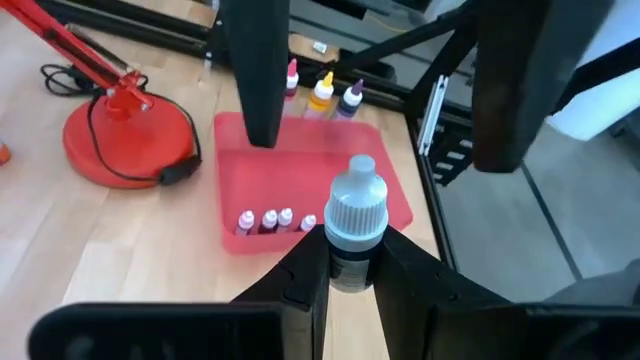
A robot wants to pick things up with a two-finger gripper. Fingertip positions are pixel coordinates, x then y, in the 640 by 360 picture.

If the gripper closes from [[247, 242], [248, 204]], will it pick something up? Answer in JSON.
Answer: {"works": false, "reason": "finger_hits_object"}

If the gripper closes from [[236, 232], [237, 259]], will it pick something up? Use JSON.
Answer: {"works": true}

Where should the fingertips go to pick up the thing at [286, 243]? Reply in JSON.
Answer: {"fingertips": [[256, 227], [259, 266]]}

